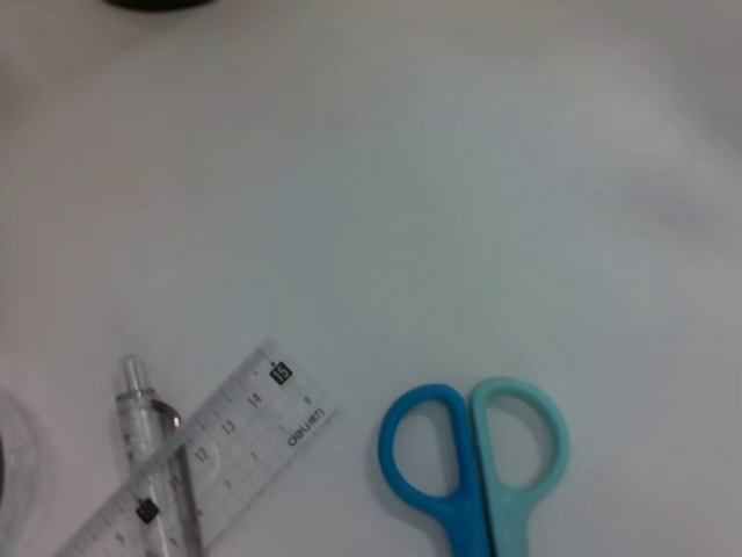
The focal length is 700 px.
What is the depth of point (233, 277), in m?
0.216
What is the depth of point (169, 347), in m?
0.211
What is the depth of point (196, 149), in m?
0.228
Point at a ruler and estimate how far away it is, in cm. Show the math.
Position in the image: (267, 412)
Edges: (162, 446), (236, 517)
Size in pixels = √((236 - 162)² + (517 - 446)²) = 103 px
True size ≈ 2.9 cm
Distance = focal length · true size / size in pixels = 700 · 2.9 / 103 = 19.7 cm
